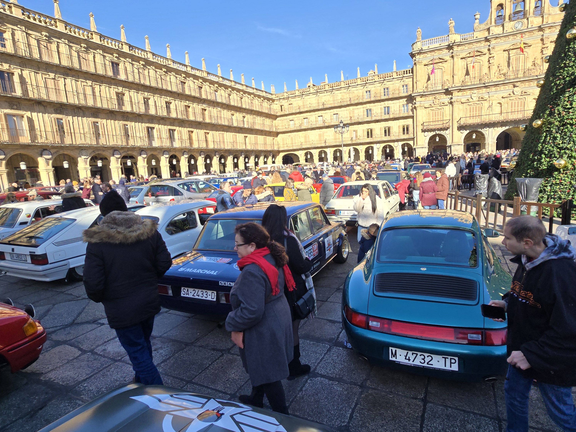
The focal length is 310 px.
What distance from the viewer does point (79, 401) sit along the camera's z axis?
3.04 m

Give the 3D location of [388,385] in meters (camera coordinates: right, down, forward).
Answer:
(0.92, 1.54, 2.78)

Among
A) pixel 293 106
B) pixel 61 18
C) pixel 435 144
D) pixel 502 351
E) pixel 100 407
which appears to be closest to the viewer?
pixel 100 407

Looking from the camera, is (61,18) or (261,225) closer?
(261,225)

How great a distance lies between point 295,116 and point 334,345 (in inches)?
2075

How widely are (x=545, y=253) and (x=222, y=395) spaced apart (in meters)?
2.77

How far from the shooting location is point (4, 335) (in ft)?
10.1

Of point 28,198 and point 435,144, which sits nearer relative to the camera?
point 28,198

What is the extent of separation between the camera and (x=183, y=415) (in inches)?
61.1

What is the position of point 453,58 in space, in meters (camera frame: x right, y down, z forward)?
(19.40, -18.34, 35.03)

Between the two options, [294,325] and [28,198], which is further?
[28,198]

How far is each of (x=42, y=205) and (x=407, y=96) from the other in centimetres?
4499

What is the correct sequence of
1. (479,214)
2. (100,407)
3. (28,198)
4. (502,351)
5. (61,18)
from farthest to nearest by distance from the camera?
(61,18) → (28,198) → (479,214) → (502,351) → (100,407)

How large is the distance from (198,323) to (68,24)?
33239 mm

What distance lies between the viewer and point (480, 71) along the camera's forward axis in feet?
111

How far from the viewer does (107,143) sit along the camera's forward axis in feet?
99.3

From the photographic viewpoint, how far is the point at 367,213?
18.8 feet

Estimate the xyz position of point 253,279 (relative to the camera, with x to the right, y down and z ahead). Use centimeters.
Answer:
(-22, 41, 209)

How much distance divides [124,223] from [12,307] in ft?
6.22

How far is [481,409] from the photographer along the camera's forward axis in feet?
7.84

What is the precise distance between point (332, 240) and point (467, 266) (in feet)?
9.74

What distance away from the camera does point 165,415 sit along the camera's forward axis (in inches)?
62.1

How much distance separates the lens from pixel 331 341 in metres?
3.59
